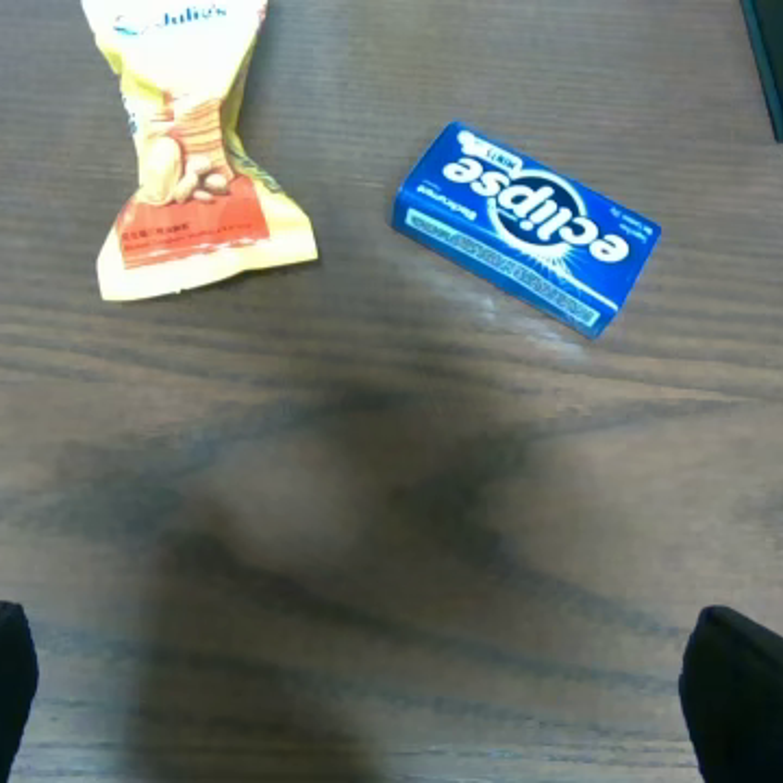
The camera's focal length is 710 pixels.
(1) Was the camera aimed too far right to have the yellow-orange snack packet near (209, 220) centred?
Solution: Yes
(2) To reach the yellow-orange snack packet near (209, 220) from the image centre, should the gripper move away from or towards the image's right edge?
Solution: Away from
